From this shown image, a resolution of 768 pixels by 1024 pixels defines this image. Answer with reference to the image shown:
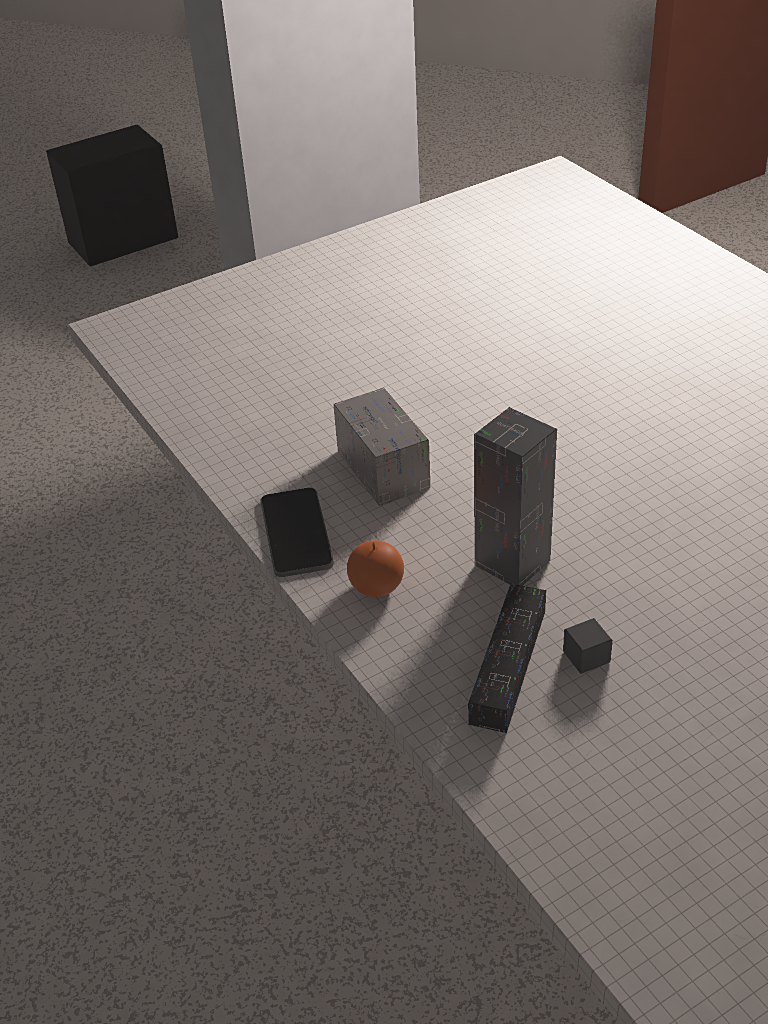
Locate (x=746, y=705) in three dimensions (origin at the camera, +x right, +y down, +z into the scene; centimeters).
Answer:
(39.1, 20.9, 133.9)

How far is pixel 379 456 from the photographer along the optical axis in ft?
5.133

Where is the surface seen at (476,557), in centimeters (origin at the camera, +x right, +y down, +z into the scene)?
(11.3, 5.5, 151.1)

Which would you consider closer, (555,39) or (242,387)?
(242,387)

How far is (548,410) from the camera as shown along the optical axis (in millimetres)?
1753

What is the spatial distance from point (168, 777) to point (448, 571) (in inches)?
31.75

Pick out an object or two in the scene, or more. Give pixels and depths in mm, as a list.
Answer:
- box (513, 496): 1401 mm

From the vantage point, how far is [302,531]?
157.4cm

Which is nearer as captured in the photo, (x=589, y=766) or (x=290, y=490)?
(x=589, y=766)

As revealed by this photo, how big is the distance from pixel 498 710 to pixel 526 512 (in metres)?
0.240

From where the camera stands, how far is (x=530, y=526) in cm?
144.1

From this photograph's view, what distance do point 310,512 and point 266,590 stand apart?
0.830 meters

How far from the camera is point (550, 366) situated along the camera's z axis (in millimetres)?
1834

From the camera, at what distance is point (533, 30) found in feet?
13.587

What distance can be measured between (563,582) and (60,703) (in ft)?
3.620

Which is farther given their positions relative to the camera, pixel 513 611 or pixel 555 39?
pixel 555 39

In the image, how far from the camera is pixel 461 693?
54.01 inches

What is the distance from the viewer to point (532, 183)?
2.274m
